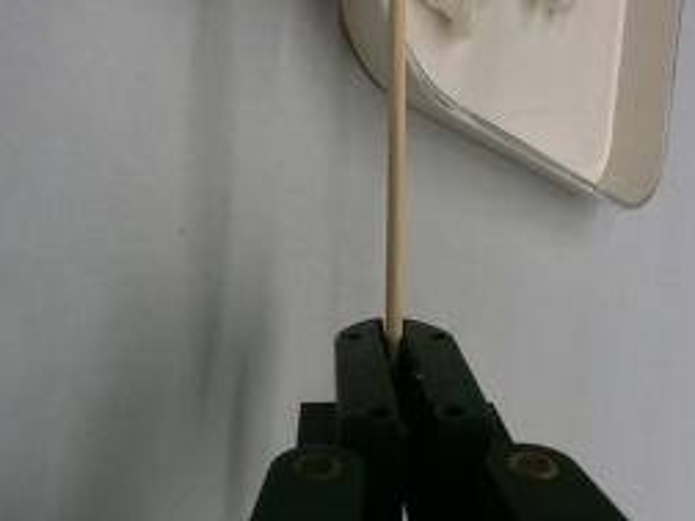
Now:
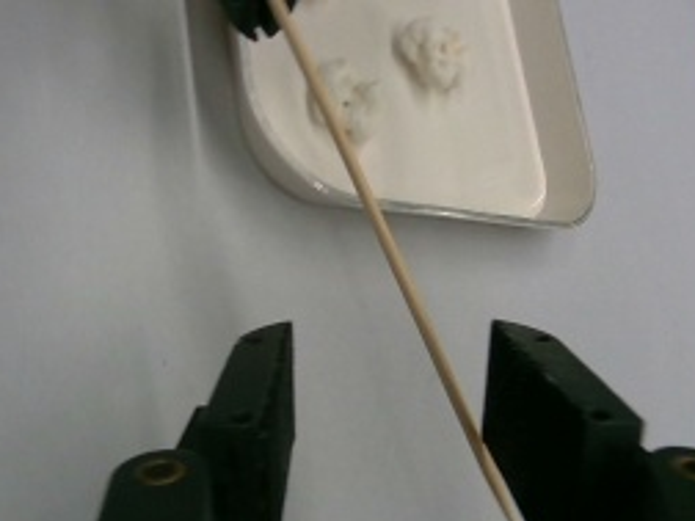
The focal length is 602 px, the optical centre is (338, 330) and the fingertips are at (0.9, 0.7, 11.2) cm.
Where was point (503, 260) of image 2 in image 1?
[548, 223]
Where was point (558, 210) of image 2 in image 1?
[620, 186]
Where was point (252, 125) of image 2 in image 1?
out of view
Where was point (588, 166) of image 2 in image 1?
[661, 150]
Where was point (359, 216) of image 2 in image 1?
[431, 126]
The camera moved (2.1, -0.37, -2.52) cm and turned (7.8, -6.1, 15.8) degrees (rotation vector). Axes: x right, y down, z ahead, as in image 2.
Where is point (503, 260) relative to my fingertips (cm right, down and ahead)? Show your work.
In image 1: (548, 223)
Lens distortion: small
With the camera's turn undone = (548, 223) rotated by (-7.8, 6.1, -15.8) degrees = (589, 240)
Parallax in x = 589 - 503 = 86 px
Pixels from centre = 589 - 338 = 251 px
Depth = (focal length × move right - pixels from centre × move ahead) / parallax = (602 × 2.1 - 251 × (-2.52)) / 86 = (1264.2 - (-632.52)) / 86 = 1896.72 / 86 = 22.1 cm
Right of the camera = (x - centre x) × depth / focal length = (503 - 338) × 22.1 / 602 = 6.1 cm
Down from the camera = (y - centre y) × depth / focal length = (260 - 330) × 22.1 / 602 = -2.6 cm
From the fingertips = (right, down, depth) - fingertips = (6.1, -2.6, 22.1) - (0.9, 0.7, 11.2) = (5.2, -3.3, 10.9) cm
Would the fingertips close on that exact spot? no
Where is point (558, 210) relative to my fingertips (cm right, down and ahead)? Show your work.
In image 1: (620, 186)
Lens distortion: small
With the camera's turn undone = (620, 186) rotated by (-7.8, 6.1, -15.8) degrees = (650, 183)
Parallax in x = 650 - 558 = 92 px
Pixels from centre = 650 - 338 = 312 px
Depth = (focal length × move right - pixels from centre × move ahead) / parallax = (602 × 2.1 - 312 × (-2.52)) / 92 = (1264.2 - (-786.24)) / 92 = 2050.44 / 92 = 22.3 cm
Right of the camera = (x - centre x) × depth / focal length = (558 - 338) × 22.3 / 602 = 8.1 cm
Down from the camera = (y - centre y) × depth / focal length = (210 - 330) × 22.3 / 602 = -4.4 cm
From the fingertips = (right, down, depth) - fingertips = (8.1, -4.4, 22.3) - (0.9, 0.7, 11.2) = (7.2, -5.1, 11.1) cm
Would the fingertips close on that exact spot? no
